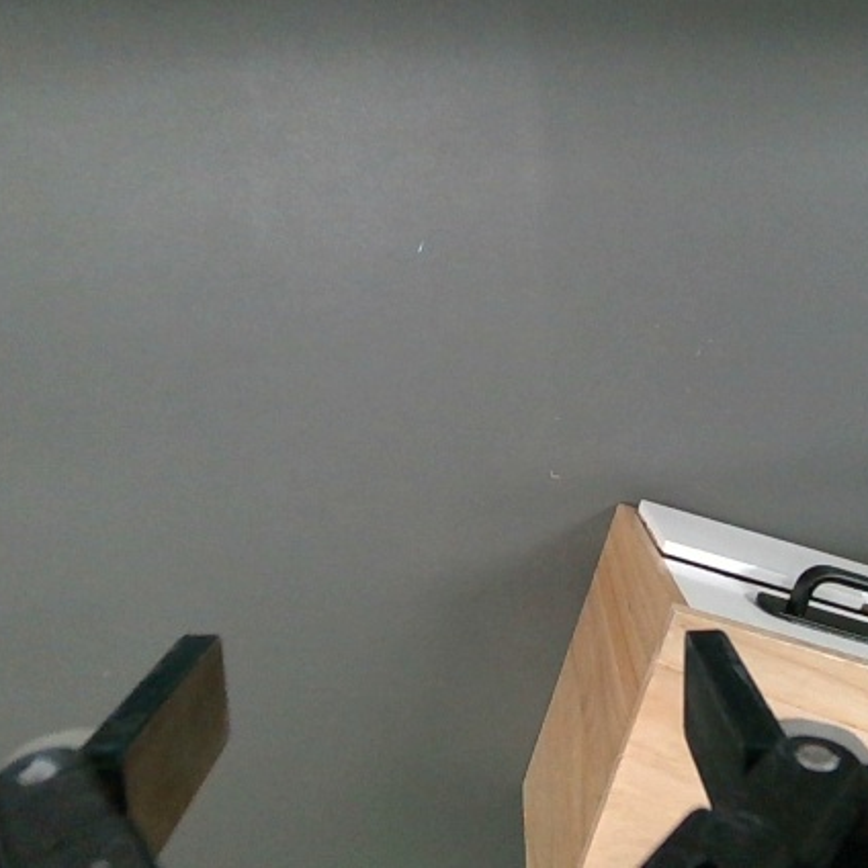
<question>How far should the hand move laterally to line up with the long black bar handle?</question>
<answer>Right 7.7 inches.</answer>
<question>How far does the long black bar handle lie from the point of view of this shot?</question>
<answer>Around 18.7 inches.</answer>
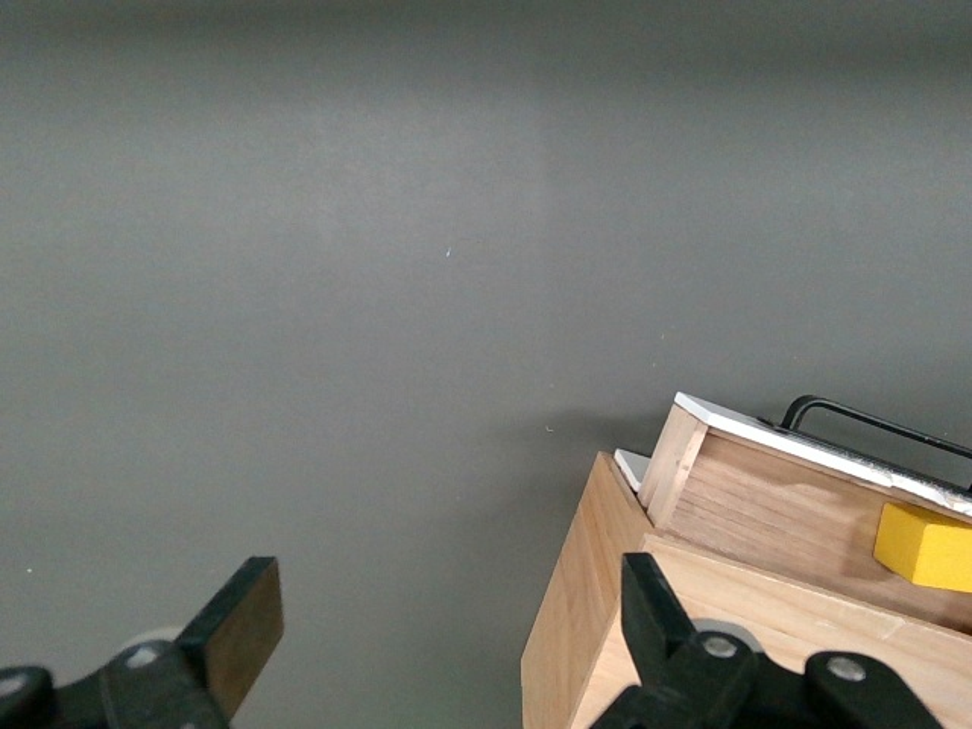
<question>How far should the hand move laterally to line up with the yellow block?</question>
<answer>Right 12.8 inches.</answer>
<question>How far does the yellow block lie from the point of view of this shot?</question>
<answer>Around 16.6 inches.</answer>
